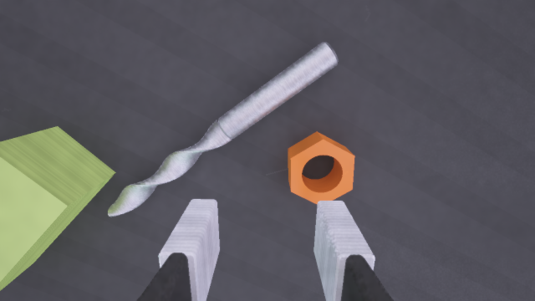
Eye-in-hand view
(1) what in-plane offset gets the end effector aligned with the nut at <330, 181> in the wrist cam view
In centimetres, please. Format: JSON Use signs: + is right and up.
Solution: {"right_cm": 2.8, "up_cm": 0.4}
(2) lateral delta fingertips to the block at <42, 194>
In centimetres, please. Format: JSON Positive means right.
Solution: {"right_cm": -7.7}
(3) Is the block at <42, 194> higher or lower than the gripper's aim point in the wrist camera, and by what distance, in centimetres? Format: JSON Positive means up.
Solution: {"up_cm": 1.0}
(4) The drill bit at <233, 123>: nearer than 8 centimeters to the end effector's fingertips? Format: JSON
Solution: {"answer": true}
(5) Is the surface at <358, 116> positioned to the left or right of the gripper in this frame? Format: JSON
Solution: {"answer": "right"}
(6) Would the gripper still be short of the nut at <330, 181> after advancing 1 centimeter in the direction it points? Format: JSON
Solution: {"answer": true}
(7) Quick one: in the hand's frame, is the surface at <508, 3> up or down from the tool line, and how far, in centimetres? Format: JSON Use signs: + is up.
Solution: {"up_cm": 7.6}
(8) am i left of the surface at <508, 3>
Format: JSON
Solution: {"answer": true}
